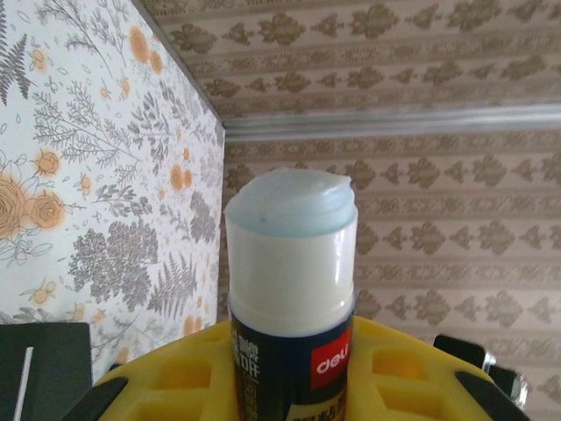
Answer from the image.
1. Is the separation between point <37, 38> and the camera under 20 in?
Yes.
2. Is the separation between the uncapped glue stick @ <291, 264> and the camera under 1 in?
No.
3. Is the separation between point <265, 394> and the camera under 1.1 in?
No.
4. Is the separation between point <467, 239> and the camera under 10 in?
No.
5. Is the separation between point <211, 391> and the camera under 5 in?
Yes.
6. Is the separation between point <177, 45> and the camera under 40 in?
Yes.
